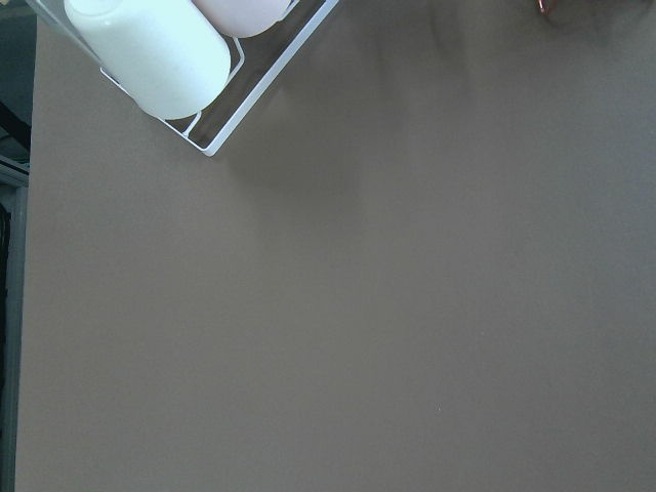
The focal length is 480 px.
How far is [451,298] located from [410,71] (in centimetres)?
19.0

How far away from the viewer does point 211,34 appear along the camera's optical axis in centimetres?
30.4

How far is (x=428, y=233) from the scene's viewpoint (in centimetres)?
37.2

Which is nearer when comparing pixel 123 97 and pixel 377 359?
pixel 377 359

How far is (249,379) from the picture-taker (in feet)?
1.221

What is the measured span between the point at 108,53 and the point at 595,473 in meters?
0.416

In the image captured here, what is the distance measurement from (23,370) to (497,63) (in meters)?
0.468

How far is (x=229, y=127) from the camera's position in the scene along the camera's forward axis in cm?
40.4

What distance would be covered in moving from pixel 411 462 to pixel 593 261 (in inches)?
7.87

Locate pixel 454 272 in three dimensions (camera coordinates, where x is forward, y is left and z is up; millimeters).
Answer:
(365, -96, -18)

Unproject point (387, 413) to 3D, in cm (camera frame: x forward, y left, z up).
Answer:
(35.5, -4.4, -12.3)

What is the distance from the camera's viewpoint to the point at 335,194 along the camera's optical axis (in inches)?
15.24

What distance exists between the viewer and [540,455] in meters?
0.337

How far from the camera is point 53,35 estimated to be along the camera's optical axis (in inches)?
17.66

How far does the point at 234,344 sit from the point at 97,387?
11.9 cm

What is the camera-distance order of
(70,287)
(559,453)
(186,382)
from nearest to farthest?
(559,453) → (186,382) → (70,287)

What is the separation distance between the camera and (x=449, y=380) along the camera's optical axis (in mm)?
353

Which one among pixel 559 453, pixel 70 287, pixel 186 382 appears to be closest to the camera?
pixel 559 453

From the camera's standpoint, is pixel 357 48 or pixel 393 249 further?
pixel 357 48

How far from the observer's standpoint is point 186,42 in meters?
0.285

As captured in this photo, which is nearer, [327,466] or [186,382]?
[327,466]

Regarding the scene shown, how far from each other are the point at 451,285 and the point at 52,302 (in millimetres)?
331

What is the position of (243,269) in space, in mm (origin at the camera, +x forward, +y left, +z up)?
(387, 69, -16)
